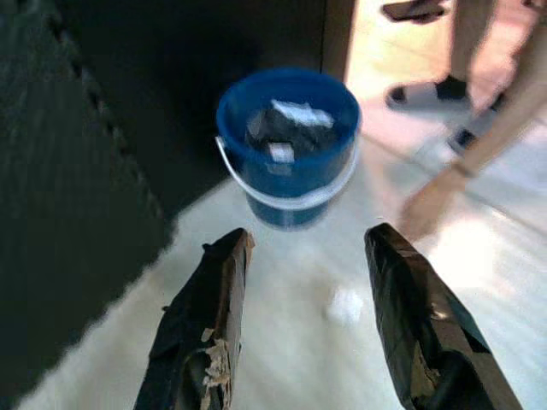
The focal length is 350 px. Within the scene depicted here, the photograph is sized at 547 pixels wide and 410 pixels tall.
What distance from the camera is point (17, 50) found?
0.370m

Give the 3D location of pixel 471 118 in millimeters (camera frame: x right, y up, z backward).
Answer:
(602, 249, -1061)

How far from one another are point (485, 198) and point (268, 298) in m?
0.602

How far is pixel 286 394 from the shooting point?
62.1 cm

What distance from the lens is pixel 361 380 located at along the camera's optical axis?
62.8 centimetres

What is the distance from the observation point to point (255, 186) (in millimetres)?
689

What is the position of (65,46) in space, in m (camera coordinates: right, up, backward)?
(-0.245, 0.179, -0.406)

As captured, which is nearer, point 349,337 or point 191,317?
point 191,317

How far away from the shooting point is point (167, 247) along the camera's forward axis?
0.824 metres

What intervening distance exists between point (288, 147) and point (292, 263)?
260 millimetres

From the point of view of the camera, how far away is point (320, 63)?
89.8cm

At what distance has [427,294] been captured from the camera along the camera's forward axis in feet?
0.230

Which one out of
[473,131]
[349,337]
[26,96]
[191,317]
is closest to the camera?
[191,317]

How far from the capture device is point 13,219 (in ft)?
1.476

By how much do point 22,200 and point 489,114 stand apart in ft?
3.913

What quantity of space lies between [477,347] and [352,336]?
66.6 cm

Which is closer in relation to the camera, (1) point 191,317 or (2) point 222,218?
(1) point 191,317

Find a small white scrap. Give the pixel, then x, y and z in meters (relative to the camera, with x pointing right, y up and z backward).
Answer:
[346, 303], at (0.150, -0.216, -0.720)
